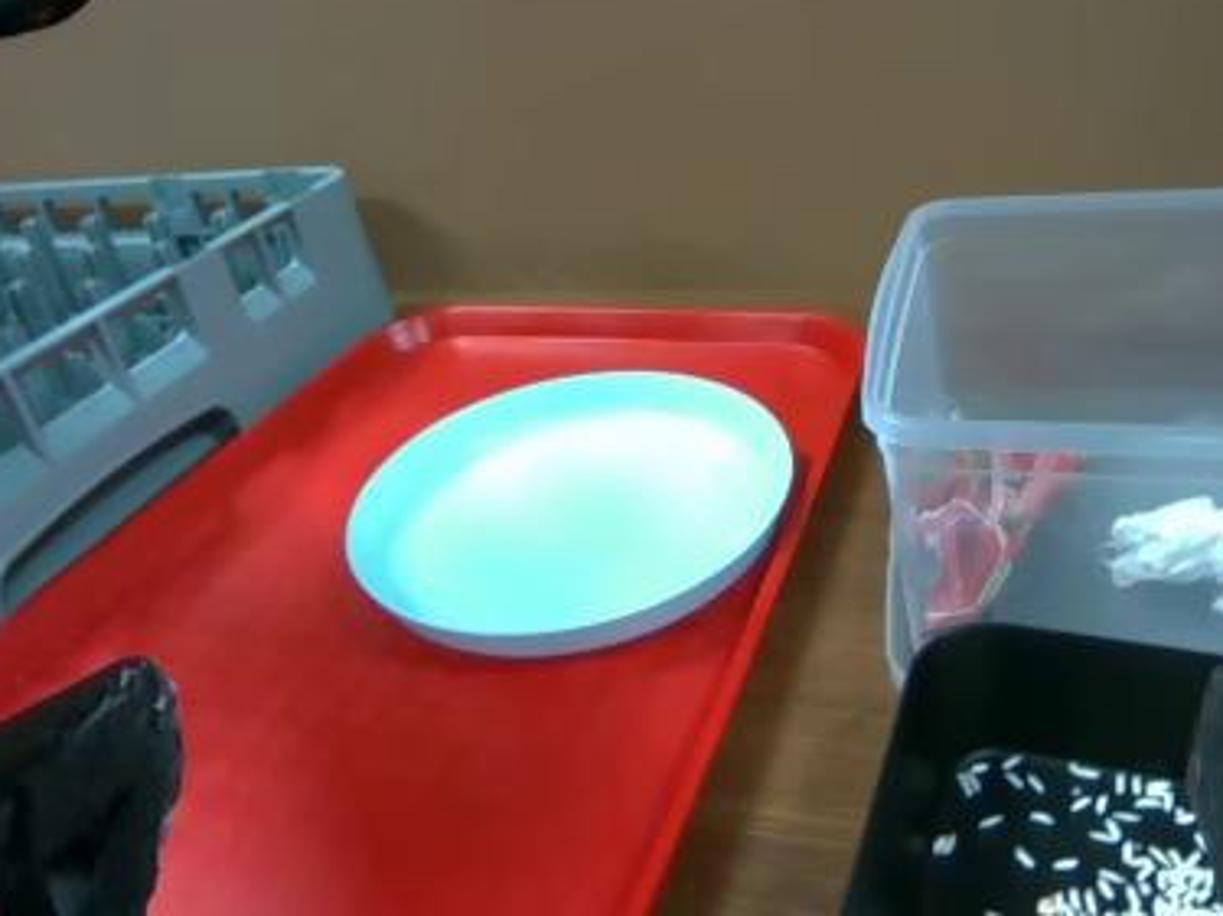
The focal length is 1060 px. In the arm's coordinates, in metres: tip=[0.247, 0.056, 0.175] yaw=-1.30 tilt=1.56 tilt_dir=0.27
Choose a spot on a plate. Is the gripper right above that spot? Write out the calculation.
Plate: at (569, 513)
Going straight down, the gripper lands: below the picture
Offset right in the picture ≈ -0.075 m
Offset up in the picture ≈ 0.305 m
Picture right, in the arm's axes = (cos(yaw), sin(yaw)) = (cos(-1.30), sin(-1.30)) = (0.267, -0.964)
Picture up, in the arm's axes = (-sin(yaw), cos(yaw)) = (0.964, 0.267)
Move = offset right × picture right + offset up × picture up = -0.075 × (0.267, -0.964) + 0.305 × (0.964, 0.267) = (0.274, 0.154) m
New position = tip + move = (0.247, 0.056) + (0.274, 0.154) = (0.521, 0.210) m
Length of the move = √(0.274² + 0.154²) = 0.314 m
Lined up (within 0.02 m)? 0.314 ≥ 0.02, so no
